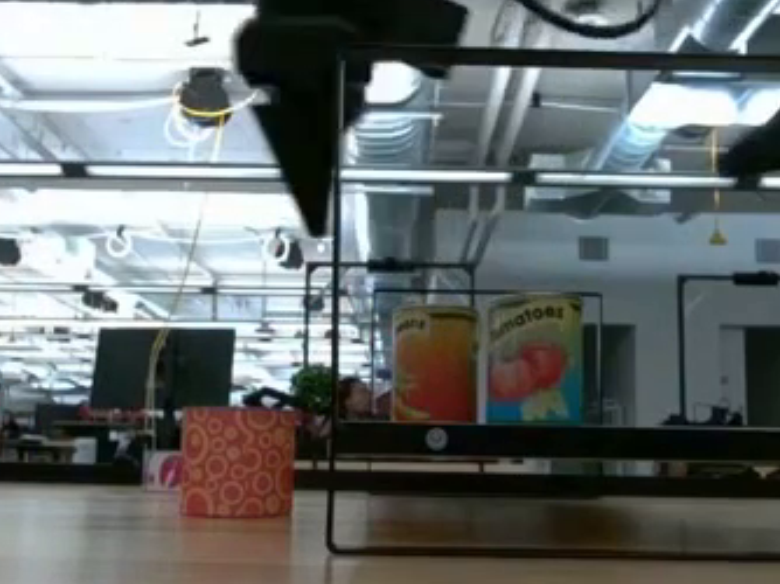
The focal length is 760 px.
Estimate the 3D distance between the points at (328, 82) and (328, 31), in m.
0.058
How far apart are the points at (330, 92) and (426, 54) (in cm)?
5.4
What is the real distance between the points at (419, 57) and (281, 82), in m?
0.078
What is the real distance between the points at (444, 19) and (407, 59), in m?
0.038
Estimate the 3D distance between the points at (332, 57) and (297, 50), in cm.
1.5
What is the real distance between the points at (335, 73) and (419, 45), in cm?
8.4
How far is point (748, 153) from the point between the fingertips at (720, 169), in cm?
1.8
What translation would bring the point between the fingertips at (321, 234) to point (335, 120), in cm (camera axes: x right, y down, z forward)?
1.1, -5.3, -3.6
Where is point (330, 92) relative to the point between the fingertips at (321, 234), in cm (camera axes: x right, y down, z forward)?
0.9, -6.2, -5.1
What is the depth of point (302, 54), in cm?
32.2
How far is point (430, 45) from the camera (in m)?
0.389
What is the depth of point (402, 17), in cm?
38.4
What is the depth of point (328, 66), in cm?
32.4
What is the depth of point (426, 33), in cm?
38.7
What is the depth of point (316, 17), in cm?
32.0
